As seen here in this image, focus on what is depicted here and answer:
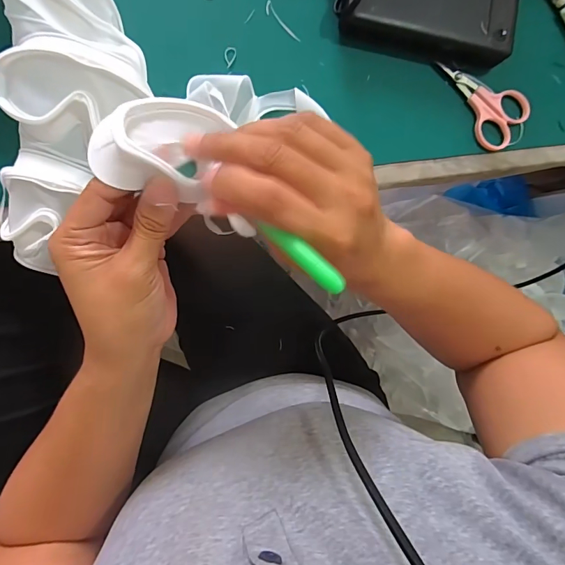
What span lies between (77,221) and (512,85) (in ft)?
1.31

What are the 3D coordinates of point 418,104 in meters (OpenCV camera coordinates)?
(0.124, -0.164, 0.359)

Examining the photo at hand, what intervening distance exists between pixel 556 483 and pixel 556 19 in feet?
1.33

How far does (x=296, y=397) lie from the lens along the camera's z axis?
406mm

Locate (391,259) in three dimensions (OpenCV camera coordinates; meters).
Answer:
(0.069, -0.015, 0.256)

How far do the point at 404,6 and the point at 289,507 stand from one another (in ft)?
1.27

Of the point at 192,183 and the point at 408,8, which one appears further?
the point at 408,8

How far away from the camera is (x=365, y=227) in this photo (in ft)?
0.65

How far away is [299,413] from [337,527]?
0.10 m

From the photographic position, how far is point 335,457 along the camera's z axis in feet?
0.86

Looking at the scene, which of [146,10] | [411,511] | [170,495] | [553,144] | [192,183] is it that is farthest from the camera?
[553,144]

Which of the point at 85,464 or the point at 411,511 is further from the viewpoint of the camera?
the point at 85,464

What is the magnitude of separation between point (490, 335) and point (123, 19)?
1.258 feet

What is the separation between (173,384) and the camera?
0.50m

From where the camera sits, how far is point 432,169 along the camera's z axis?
1.199 ft

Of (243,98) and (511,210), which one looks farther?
(511,210)

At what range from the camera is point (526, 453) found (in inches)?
10.12

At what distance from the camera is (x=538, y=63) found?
1.242 feet

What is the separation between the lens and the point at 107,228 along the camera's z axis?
0.23 metres

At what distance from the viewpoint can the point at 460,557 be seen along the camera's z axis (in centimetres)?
20.2

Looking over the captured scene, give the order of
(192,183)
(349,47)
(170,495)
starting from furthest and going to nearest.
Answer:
1. (349,47)
2. (170,495)
3. (192,183)

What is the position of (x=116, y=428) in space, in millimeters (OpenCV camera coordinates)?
(-116, 100, 274)

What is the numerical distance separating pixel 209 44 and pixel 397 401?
71.6 centimetres
